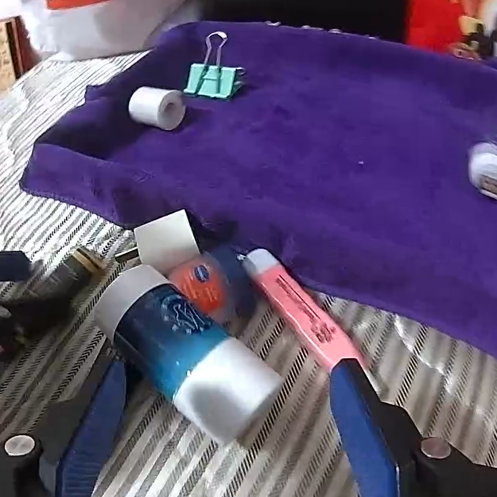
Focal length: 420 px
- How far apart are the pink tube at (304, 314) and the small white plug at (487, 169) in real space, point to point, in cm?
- 13.9 centimeters
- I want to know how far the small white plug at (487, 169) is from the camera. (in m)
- 0.199 meters
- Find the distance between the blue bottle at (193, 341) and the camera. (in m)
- 0.147 meters
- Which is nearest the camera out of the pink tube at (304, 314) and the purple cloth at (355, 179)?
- the pink tube
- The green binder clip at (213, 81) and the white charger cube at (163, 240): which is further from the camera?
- the green binder clip
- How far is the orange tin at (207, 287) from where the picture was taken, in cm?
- 18.5 centimeters
